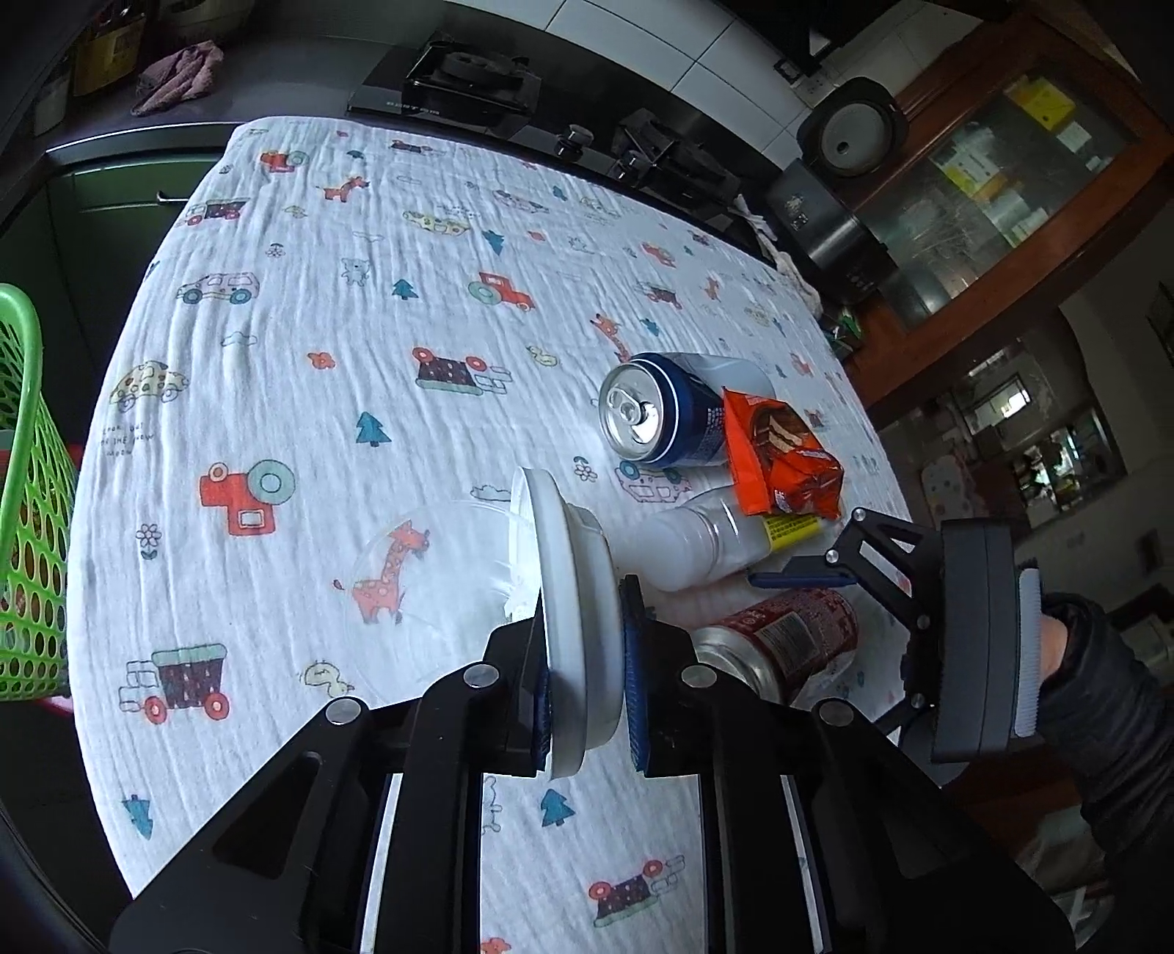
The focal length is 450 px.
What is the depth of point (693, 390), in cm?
23.3
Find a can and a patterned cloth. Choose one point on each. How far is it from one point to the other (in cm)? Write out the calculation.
Can: at (662, 415), depth ≈ 22.9 cm
Patterned cloth: at (368, 323), depth ≈ 21.7 cm
Offset across the image ≈ 16.7 cm
Depth offset = 22.9 − 21.7 = 1.2 cm
Straight-line distance = √(offset across the image² + depth offset²) = √(16.7² + 1.2²) = 16.7 cm
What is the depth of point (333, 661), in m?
0.14
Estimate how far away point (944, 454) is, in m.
3.00
